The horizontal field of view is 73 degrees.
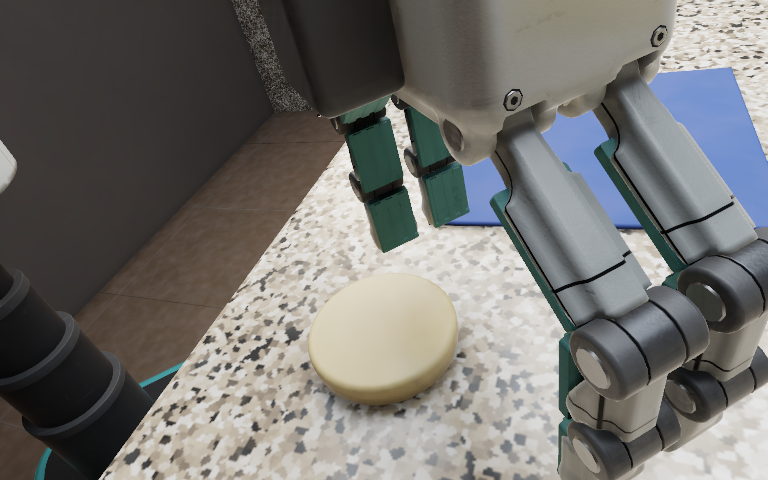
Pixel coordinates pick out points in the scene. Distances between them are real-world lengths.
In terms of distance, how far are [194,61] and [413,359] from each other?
2.30 m

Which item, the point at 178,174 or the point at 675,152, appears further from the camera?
the point at 178,174

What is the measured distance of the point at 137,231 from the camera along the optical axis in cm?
199.1

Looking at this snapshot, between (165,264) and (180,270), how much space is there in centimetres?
9.2

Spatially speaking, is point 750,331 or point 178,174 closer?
point 750,331

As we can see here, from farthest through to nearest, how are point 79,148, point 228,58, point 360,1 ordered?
1. point 228,58
2. point 79,148
3. point 360,1

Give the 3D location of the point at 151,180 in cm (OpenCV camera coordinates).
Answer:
(-91.3, -23.4, 203.9)

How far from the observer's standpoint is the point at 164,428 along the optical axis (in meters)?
0.24

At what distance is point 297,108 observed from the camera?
2684 millimetres

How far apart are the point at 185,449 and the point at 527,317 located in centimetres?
16.6

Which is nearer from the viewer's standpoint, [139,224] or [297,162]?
[139,224]

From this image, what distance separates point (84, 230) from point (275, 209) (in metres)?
0.66

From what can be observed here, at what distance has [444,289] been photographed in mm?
270

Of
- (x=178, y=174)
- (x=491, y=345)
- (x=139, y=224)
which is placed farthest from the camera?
(x=178, y=174)

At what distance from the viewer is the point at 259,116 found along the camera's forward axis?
263.6cm

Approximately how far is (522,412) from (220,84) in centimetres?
242.9

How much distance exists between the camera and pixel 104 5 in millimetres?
1815

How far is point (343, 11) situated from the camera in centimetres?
10.3

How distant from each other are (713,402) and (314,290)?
208 millimetres

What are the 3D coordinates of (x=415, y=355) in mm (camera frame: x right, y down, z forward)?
(14, 50, 225)

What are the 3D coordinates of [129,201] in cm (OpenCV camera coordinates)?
(-95.6, -14.5, 195.1)

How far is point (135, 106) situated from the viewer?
1.95m

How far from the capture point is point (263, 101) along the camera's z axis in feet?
8.73
